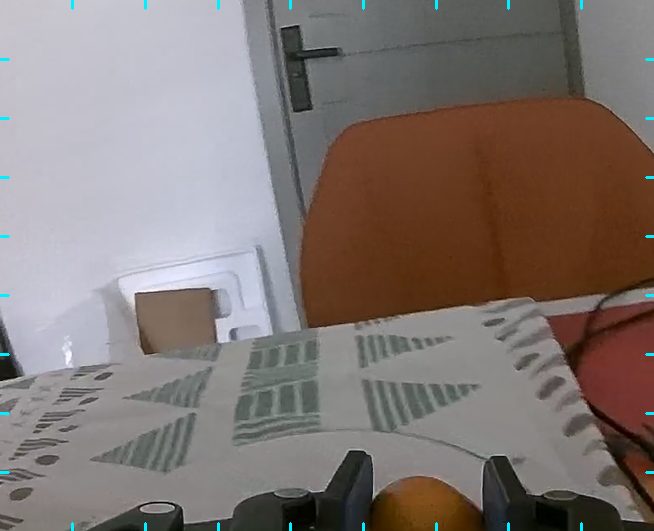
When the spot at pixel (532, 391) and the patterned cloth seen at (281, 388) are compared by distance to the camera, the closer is the spot at pixel (532, 391).
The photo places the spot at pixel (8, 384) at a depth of 56.5 centimeters.
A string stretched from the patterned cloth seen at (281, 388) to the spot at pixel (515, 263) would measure 43.4 centimeters.
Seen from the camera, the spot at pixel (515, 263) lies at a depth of 75.9 centimeters.
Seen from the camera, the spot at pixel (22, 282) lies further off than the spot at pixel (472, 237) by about 109.7 centimeters.
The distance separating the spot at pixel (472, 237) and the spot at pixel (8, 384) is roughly 56.7 centimeters.
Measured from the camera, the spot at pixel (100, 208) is 178.6 centimeters away.
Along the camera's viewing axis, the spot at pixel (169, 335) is 180.1 centimeters out.
